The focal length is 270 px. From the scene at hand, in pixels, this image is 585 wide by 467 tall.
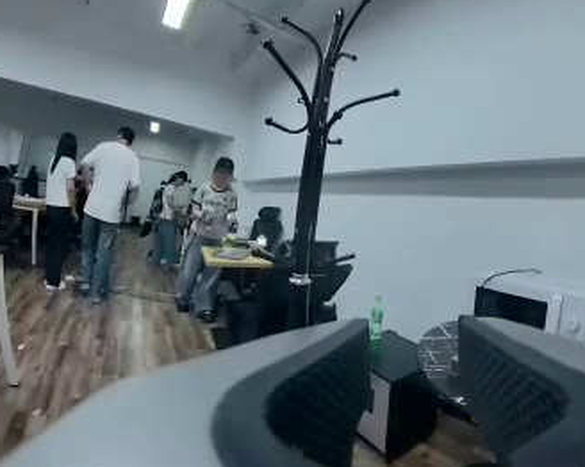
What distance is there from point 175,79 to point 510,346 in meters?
4.347

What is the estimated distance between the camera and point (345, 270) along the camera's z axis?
4.791ft

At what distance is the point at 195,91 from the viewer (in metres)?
3.647

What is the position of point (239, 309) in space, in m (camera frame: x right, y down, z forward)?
(-0.320, 0.443, 1.696)

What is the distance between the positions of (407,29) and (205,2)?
7.313ft

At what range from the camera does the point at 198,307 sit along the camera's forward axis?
2806 millimetres

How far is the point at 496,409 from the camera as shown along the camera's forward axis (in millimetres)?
57

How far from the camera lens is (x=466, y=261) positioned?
1207 mm

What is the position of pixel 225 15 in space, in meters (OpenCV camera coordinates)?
(-0.937, -2.294, 2.569)

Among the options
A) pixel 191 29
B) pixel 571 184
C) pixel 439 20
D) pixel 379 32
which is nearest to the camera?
pixel 571 184

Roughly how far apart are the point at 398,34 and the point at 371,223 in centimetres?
142.2

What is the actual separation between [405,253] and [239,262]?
3.930ft

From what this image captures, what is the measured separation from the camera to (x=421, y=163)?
1339 millimetres

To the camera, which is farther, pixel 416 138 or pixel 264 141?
pixel 264 141

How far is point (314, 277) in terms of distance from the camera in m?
1.352

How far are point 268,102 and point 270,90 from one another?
0.194 meters

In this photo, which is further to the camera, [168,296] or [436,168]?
[168,296]

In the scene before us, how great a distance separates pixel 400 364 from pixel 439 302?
0.453 meters

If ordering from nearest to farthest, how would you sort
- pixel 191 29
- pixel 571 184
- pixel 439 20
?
pixel 571 184 → pixel 439 20 → pixel 191 29

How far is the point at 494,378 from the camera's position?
0.195 feet

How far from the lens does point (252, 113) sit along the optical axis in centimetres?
398.6

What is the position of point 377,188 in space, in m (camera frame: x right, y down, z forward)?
(0.581, -0.318, 1.827)

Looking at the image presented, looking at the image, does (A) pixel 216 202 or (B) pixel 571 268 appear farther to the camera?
(A) pixel 216 202
